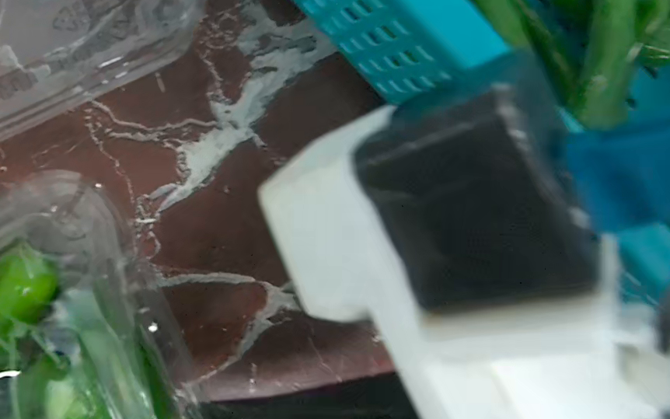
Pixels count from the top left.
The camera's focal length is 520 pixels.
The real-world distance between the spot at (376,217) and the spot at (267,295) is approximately 14.4 centimeters.
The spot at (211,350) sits 21.3 centimeters from the camera.
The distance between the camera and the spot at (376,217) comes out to 8.6 centimeters.
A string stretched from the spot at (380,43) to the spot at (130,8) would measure 9.9 centimeters.
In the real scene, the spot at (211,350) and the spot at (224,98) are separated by 9.8 centimeters, point to point.
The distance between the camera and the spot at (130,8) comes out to 19.6 centimeters.
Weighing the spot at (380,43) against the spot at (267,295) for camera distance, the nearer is the spot at (380,43).
